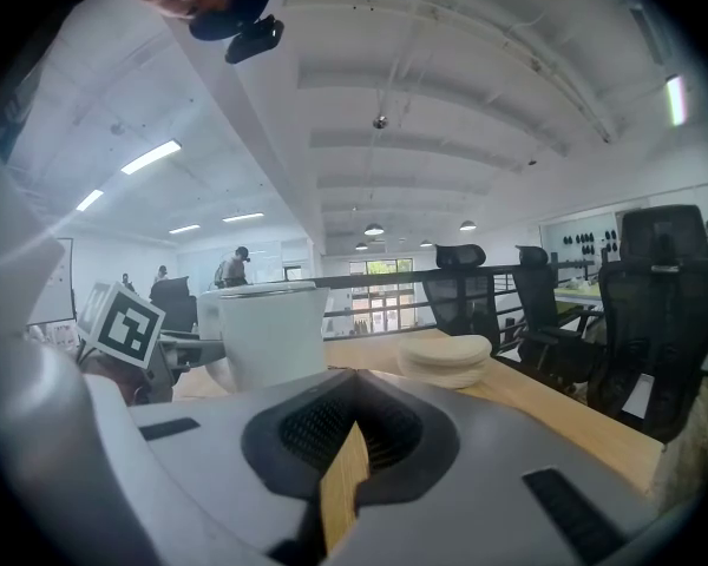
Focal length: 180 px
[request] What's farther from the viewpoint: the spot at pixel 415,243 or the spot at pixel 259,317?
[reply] That's the spot at pixel 415,243.
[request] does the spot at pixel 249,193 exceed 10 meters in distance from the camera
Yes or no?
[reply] no
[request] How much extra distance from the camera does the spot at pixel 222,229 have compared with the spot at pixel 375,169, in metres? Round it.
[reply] Looks like 1.3 meters.
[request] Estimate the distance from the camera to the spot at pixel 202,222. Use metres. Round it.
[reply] The spot at pixel 202,222 sits about 5.2 meters away.
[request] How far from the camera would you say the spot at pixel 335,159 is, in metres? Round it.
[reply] 3.6 meters.
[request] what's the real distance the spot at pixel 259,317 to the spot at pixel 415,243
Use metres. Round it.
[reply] Around 6.8 meters.
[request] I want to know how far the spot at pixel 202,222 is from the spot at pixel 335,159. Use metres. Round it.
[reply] Around 5.3 meters.
